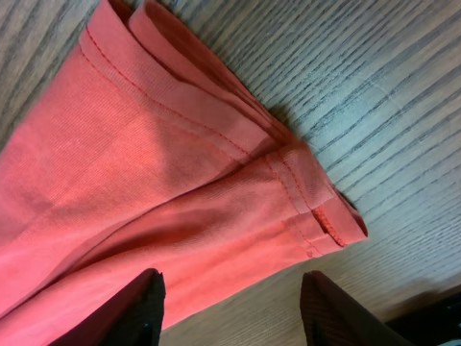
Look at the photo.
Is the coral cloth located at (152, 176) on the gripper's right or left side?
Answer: left
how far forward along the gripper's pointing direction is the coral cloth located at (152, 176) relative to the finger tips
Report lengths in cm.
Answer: 6.2
